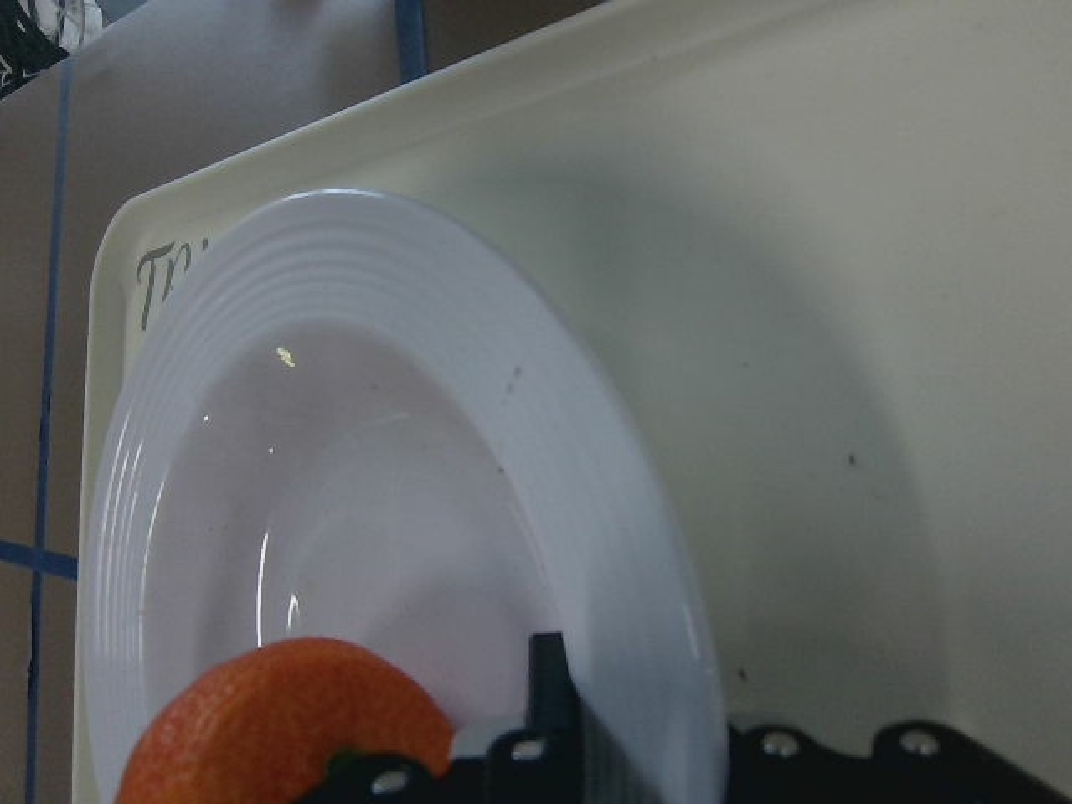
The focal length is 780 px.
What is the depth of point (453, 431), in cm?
17.9
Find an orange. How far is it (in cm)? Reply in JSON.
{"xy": [252, 736], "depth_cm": 14.9}
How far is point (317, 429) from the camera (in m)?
0.21
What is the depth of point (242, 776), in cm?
14.5
